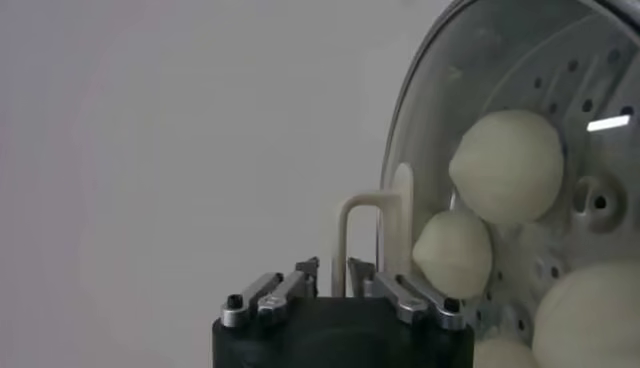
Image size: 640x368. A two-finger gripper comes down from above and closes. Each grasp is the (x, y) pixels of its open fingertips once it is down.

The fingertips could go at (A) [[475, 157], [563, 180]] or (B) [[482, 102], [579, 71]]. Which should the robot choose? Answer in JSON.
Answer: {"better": "A", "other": "misses"}

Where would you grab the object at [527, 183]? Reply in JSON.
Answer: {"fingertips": [[500, 234], [512, 98]]}

